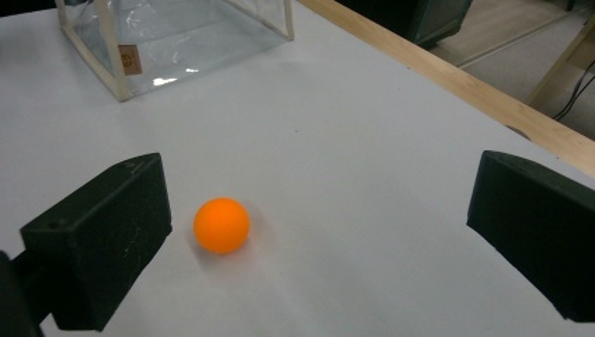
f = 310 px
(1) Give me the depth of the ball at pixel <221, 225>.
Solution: 20.8 cm.
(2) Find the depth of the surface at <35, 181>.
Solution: 26.1 cm.
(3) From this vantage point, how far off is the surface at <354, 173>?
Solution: 28.9 cm.
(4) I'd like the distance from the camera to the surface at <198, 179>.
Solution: 27.3 cm.
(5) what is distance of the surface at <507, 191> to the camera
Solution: 7.6 cm.
